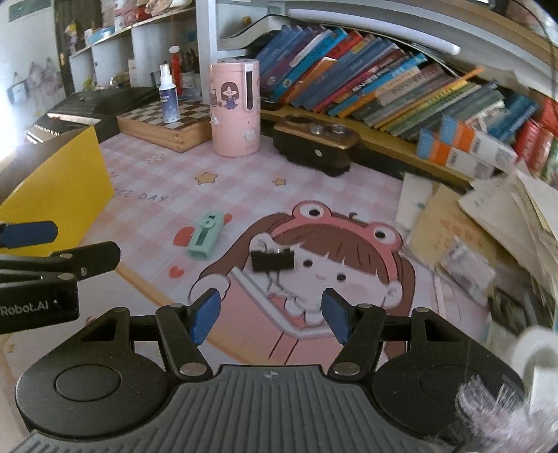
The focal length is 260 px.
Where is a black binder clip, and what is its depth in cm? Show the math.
Pixel: (273, 260)
Edges: (251, 262), (294, 259)
Apparent size = sqrt((294 - 251)^2 + (262 - 259)^2) = 43 px
Actual size ≈ 4.1 cm
Distance = focal length * actual size / apparent size = 260 * 4.1 / 43 = 24.8 cm
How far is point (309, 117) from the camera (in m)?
0.418
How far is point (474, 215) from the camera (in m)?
0.285
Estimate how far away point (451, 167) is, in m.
0.347
